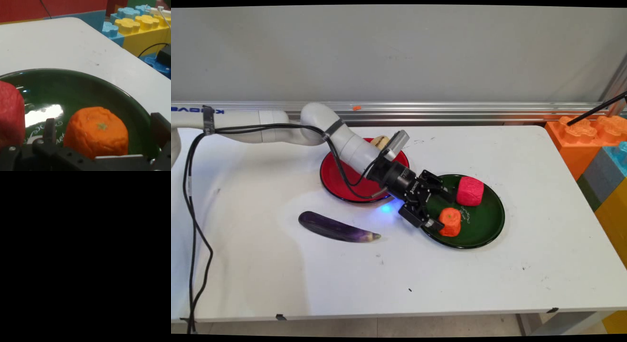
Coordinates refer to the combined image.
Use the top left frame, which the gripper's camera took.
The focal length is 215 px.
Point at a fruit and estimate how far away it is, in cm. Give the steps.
Location: (97, 131)
Edges: (65, 132), (128, 132)
Size in pixels = 128 - 65 = 63 px
Physical size ≈ 5.8 cm
Distance from the camera = focal length * physical size / size in pixels = 215 * 5.8 / 63 = 19.8 cm
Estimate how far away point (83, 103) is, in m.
0.29
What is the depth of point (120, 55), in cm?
41.5
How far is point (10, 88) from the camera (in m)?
0.22
